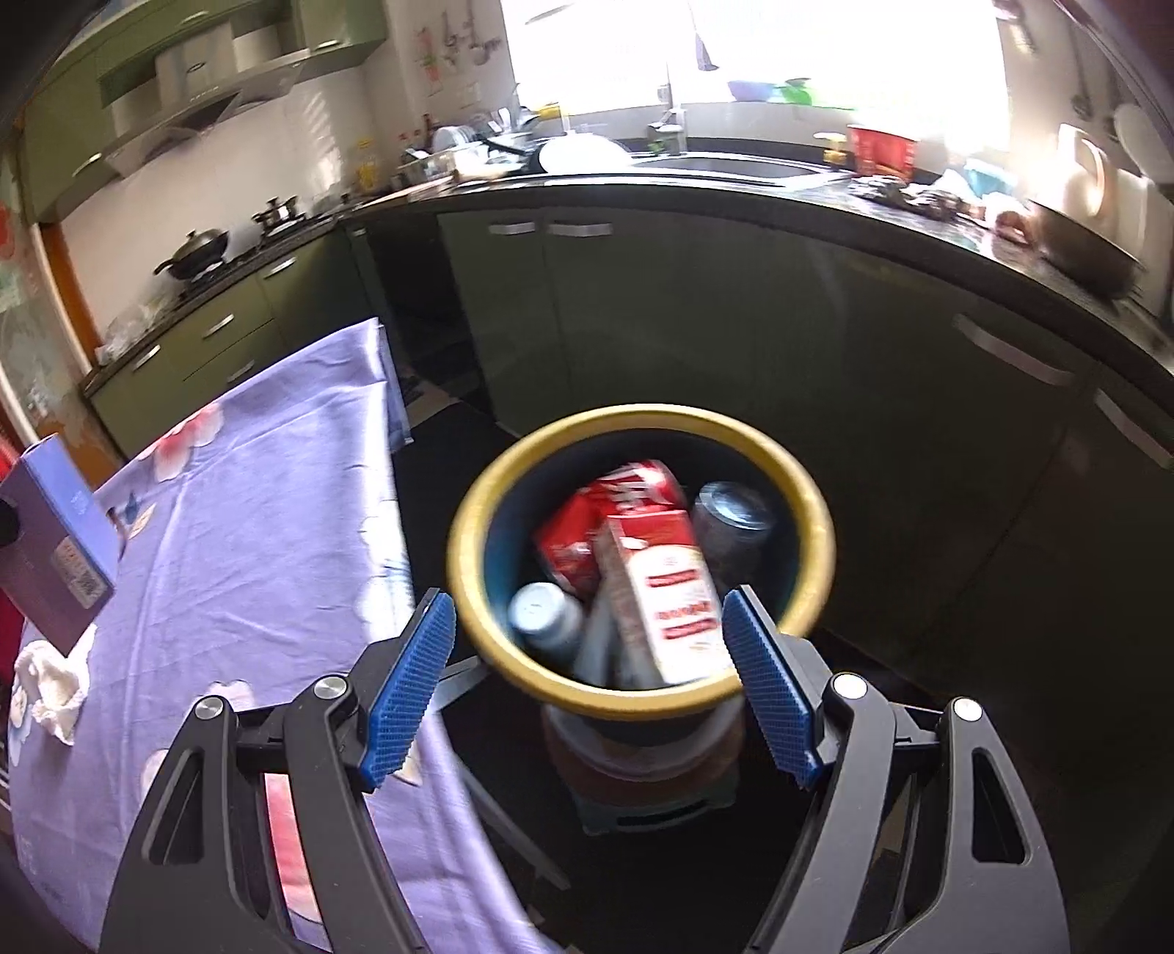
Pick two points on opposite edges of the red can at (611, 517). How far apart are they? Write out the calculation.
True size: about 11.5 cm
Edge pixels: (549, 575), (665, 467)
Size in the image = sqrt((665 - 549)^2 + (575 - 467)^2) = 158 px
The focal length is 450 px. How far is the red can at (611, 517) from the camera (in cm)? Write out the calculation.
Depth = focal length * true size / size in the image = 450 * 11.5 / 158 = 32.8 cm
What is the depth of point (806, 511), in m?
0.254
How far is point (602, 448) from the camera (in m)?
0.351
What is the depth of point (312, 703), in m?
0.066
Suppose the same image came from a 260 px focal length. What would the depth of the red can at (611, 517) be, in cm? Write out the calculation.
Depth = focal length * true size / size in the image = 260 * 11.5 / 158 = 18.9 cm
